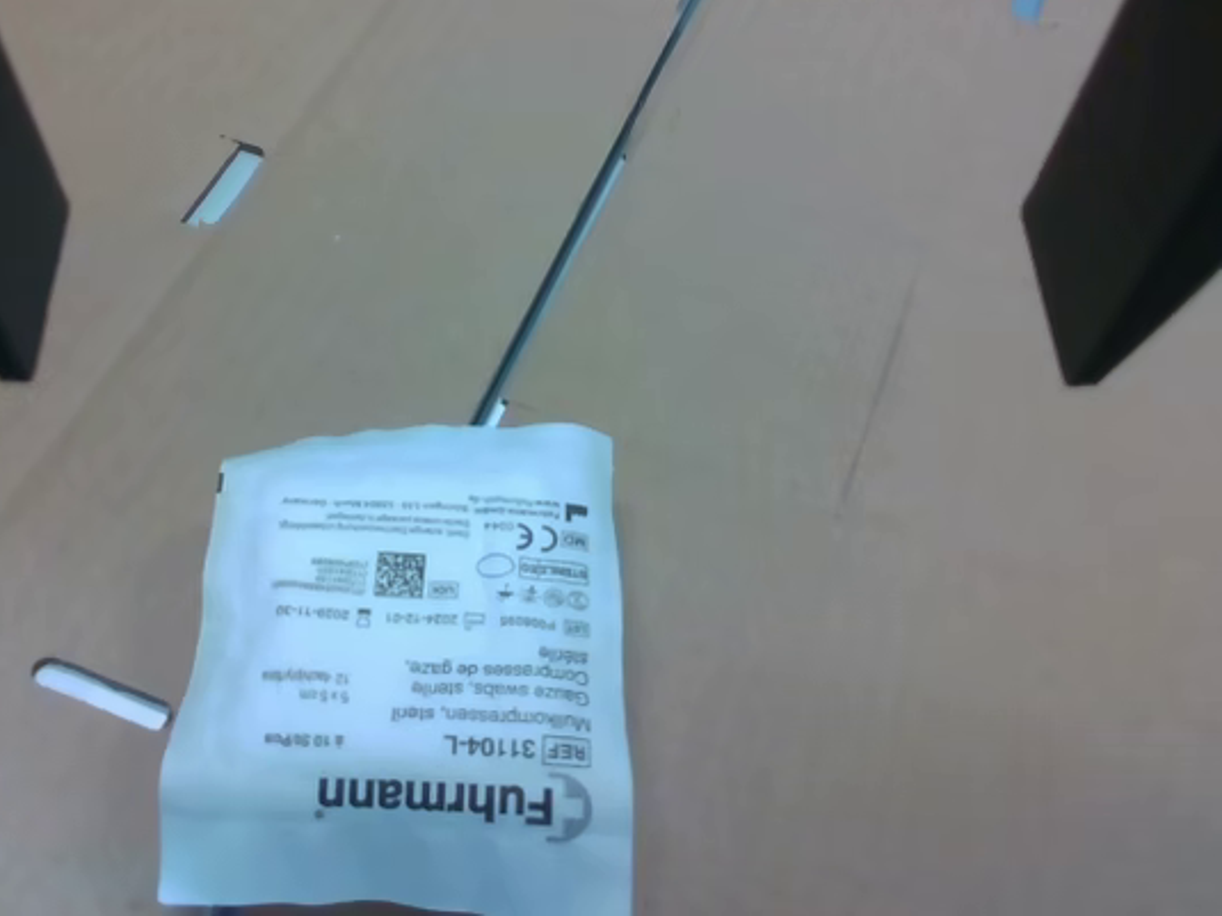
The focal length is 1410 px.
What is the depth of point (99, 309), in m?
0.309
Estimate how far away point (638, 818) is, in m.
0.239
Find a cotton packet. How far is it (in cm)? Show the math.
Position in the image: (398, 725)
Endpoints: (193, 670), (622, 670)
Size in the image = 622 − 193 = 429 px
Real size ≈ 6.9 cm
Depth = focal length × real size ÷ size in the image = 1410 × 6.9 ÷ 429 = 22.7 cm
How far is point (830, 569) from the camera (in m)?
0.271
